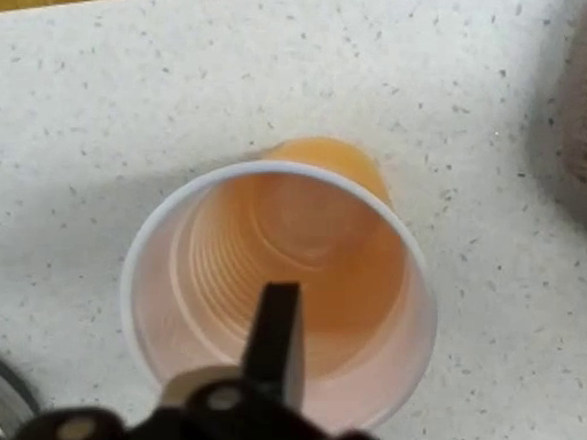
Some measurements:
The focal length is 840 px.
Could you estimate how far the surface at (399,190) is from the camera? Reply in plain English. The camera is separated from the surface at (399,190) by 0.353 m.
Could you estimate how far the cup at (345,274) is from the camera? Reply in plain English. The camera is separated from the cup at (345,274) by 0.346 m.
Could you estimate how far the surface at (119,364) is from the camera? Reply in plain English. The camera is separated from the surface at (119,364) by 0.388 m.
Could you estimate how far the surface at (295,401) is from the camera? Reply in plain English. The camera is separated from the surface at (295,401) by 0.136 m.
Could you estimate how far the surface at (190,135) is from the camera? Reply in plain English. The camera is separated from the surface at (190,135) by 0.354 m.
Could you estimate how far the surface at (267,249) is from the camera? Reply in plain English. The camera is separated from the surface at (267,249) by 0.355 m.
